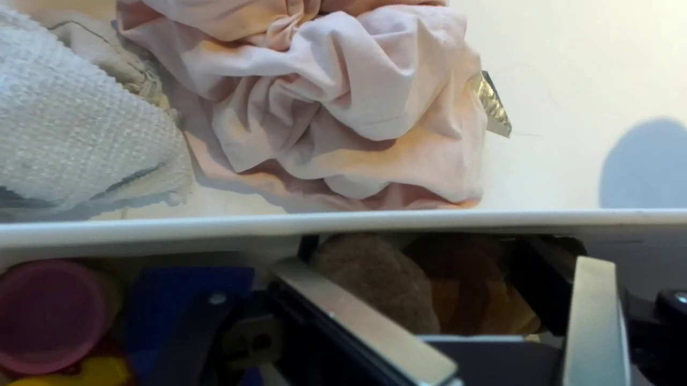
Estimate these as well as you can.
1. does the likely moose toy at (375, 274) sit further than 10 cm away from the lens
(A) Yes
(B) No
(A) Yes
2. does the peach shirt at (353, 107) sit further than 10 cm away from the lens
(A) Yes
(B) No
(A) Yes
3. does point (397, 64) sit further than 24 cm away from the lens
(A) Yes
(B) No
(B) No
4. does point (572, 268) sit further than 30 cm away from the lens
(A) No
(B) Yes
(A) No
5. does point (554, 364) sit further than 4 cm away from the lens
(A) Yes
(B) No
(A) Yes
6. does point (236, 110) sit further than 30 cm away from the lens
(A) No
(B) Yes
(A) No
